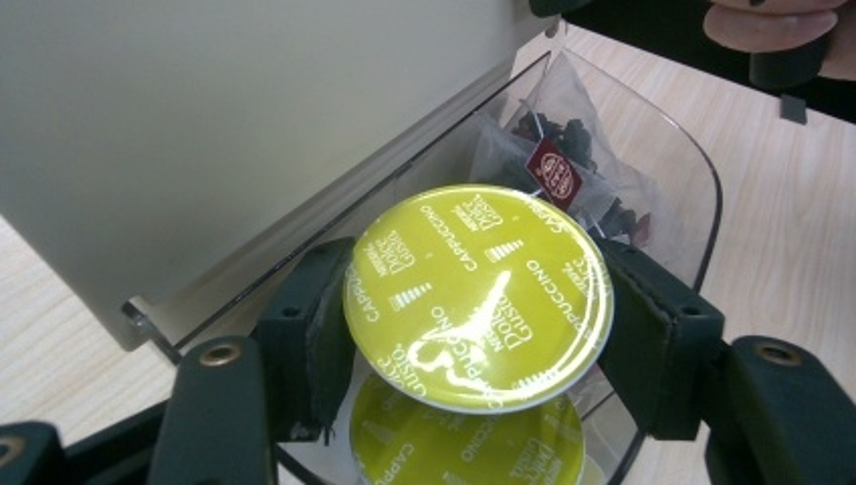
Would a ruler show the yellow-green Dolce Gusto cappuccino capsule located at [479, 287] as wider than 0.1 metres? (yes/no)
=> no
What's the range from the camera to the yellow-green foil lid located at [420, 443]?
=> 0.095 metres
